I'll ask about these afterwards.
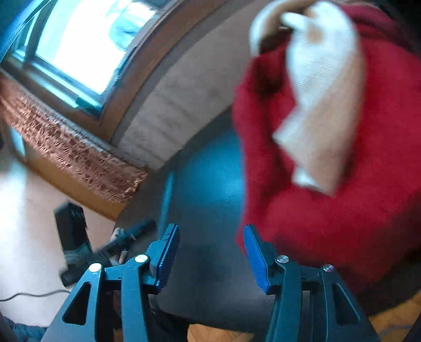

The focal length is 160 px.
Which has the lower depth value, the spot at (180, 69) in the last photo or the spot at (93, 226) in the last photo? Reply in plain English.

The spot at (180, 69) in the last photo sits closer.

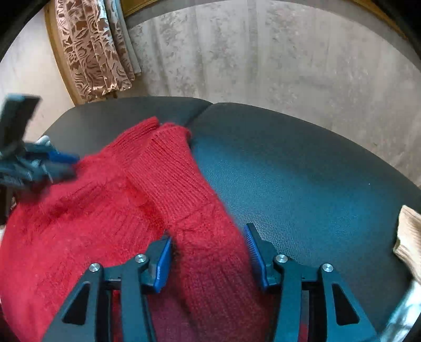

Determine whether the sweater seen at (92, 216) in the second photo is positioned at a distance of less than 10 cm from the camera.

No

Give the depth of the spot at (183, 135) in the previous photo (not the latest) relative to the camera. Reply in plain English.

About 84.4 cm.

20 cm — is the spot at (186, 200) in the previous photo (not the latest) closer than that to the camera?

No

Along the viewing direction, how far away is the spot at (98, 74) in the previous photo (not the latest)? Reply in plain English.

58.8 cm from the camera.

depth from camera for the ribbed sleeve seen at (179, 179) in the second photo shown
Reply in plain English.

14.5 cm or so.

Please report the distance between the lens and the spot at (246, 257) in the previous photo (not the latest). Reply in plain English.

19.9 cm, roughly.

